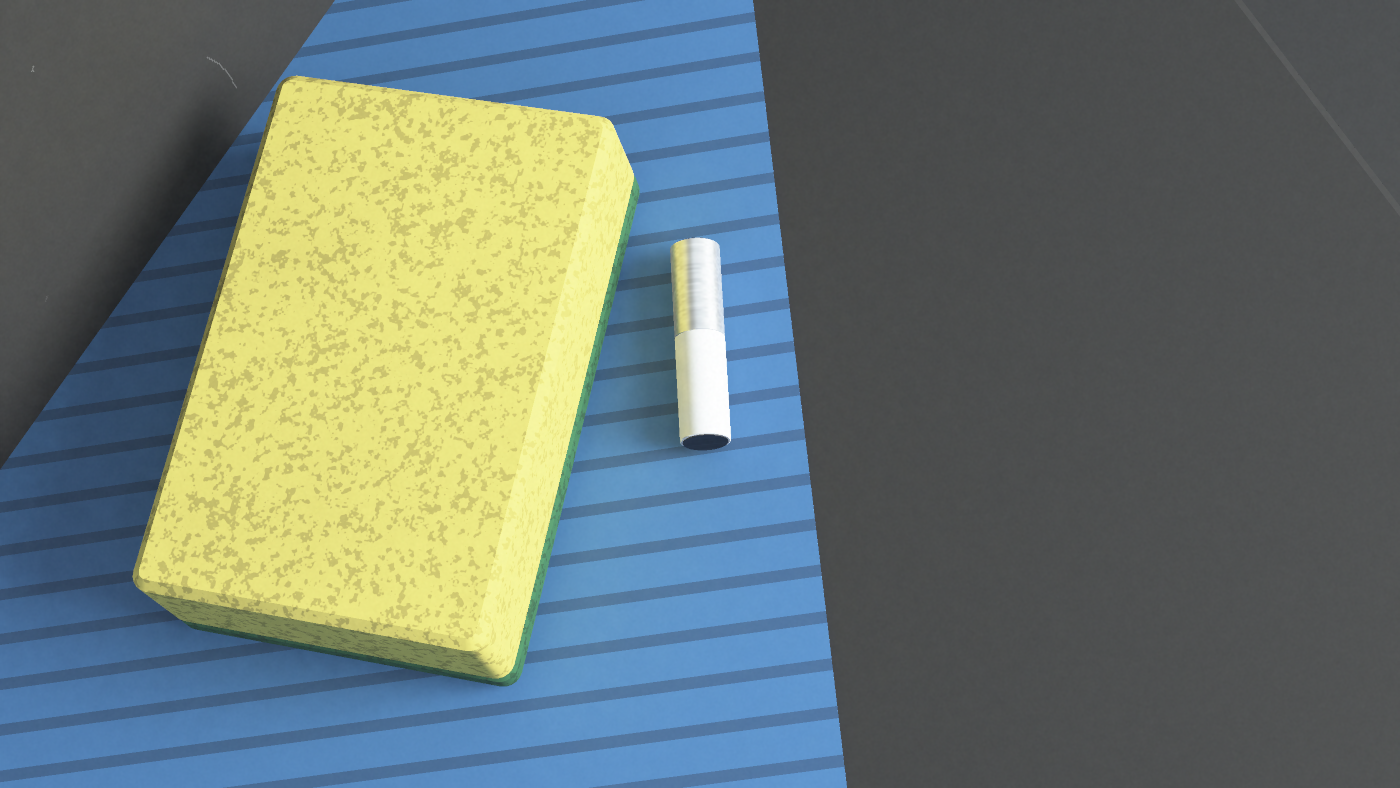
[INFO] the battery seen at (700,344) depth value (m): 0.526
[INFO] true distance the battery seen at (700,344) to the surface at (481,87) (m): 0.086
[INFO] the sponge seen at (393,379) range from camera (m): 0.509
